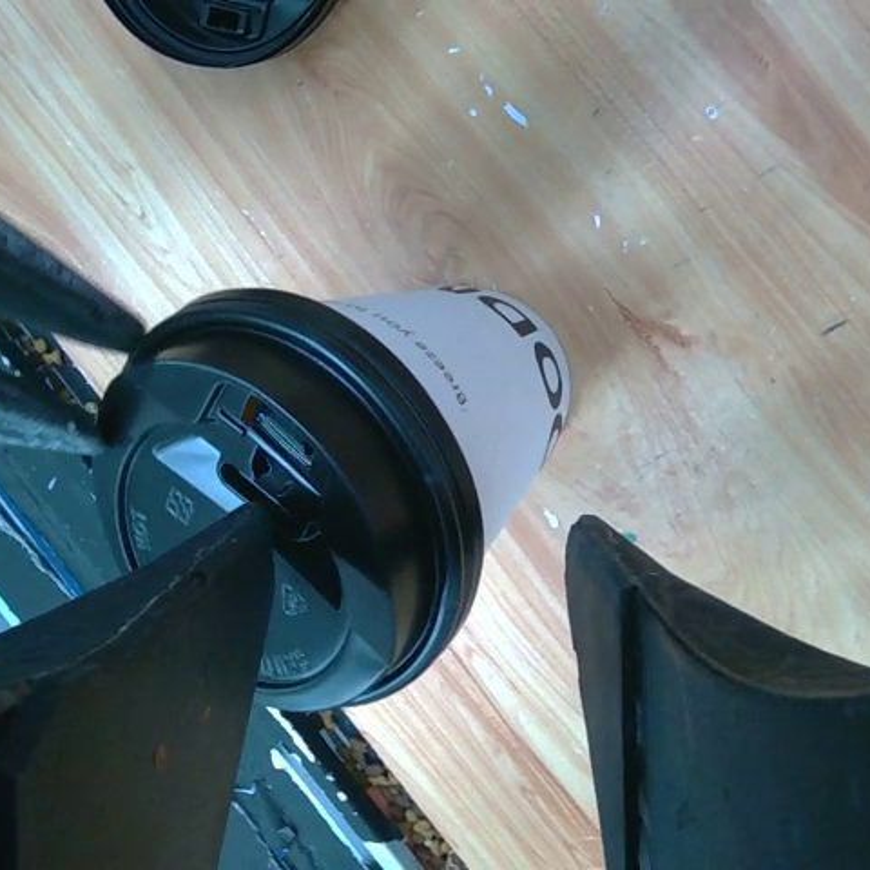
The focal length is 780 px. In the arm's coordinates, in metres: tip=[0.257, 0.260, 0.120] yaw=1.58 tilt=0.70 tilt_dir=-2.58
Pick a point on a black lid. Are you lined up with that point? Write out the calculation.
Black lid: pixel (223, 40)
Spot straight below the gripper: (418, 524)
Error right in the image ≈ -0.109 m
Error up in the image ≈ 0.107 m
Image right, in the arm's axes = (cos(yaw), sin(yaw)) = (cos(1.58), sin(1.58)) = (-0.009, 1.000)
Image up, in the arm's axes = (-sin(yaw), cos(yaw)) = (-1.000, -0.009)
Move = error right × image right + error up × image up = -0.109 × (-0.009, 1.000) + 0.107 × (-1.000, -0.009) = (-0.106, -0.110) m
New position = tip + move = (0.257, 0.260) + (-0.106, -0.110) = (0.151, 0.150) m
Distance to move = √((-0.106)² + (-0.110)²) = 0.153 m
Lined up (within 0.02 m)? 0.153 ≥ 0.02, so no
